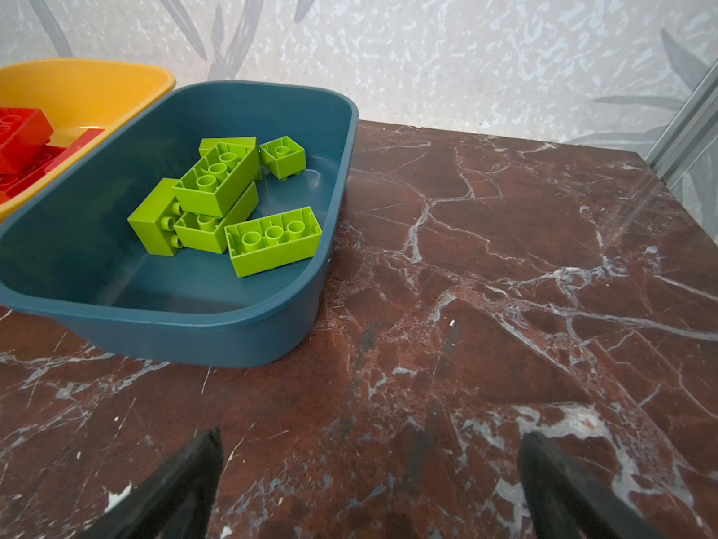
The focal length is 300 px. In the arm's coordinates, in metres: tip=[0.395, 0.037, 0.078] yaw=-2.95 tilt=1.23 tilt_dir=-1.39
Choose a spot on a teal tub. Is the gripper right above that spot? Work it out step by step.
Teal tub: pixel (169, 321)
Going straight down, the gripper lands at: (356, 492)
Error right in the picture: about -0.077 m
Error up in the picture: about 0.043 m
Picture right, in the arm's axes = (cos(yaw), sin(yaw)) = (cos(-2.95), sin(-2.95)) = (-0.982, -0.190)
Picture up, in the arm's axes = (-sin(yaw), cos(yaw)) = (0.190, -0.982)
Move = error right * picture right + error up * picture up = -0.077 * (-0.982, -0.190) + 0.043 * (0.190, -0.982) = (0.084, -0.028) m
Target = tip + move = (0.395, 0.037) + (0.084, -0.028) = (0.479, 0.009) m
Distance to move = sqrt(0.084^2 + (-0.028)^2) = 0.089 m
Lined up (within 0.02 m)? 0.089 >= 0.02, so no
